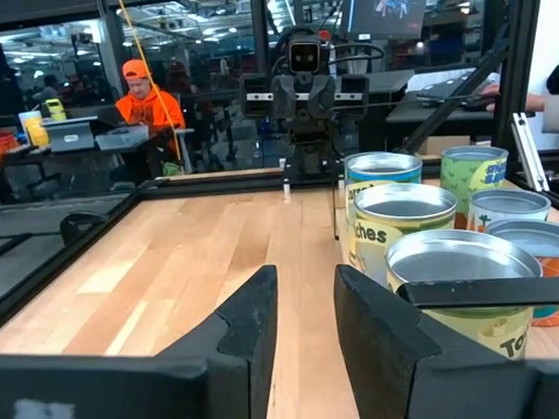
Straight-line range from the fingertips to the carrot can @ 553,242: 26.4 cm.
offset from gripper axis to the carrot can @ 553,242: 20.2 cm right / 6.0 cm down.
